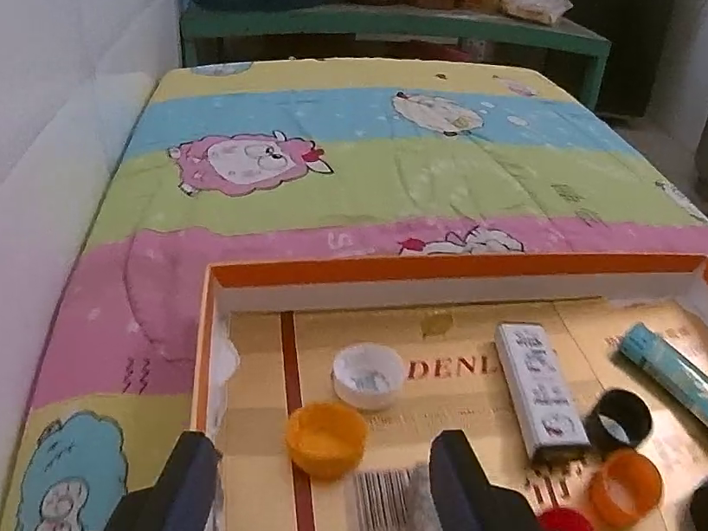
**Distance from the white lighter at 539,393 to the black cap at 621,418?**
4.2cm

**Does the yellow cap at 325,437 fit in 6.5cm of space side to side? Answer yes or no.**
yes

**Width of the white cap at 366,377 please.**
3.2cm

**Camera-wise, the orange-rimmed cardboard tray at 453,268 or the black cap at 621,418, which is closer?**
the black cap

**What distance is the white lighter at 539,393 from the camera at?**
21.3cm

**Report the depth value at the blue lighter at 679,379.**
22.3cm

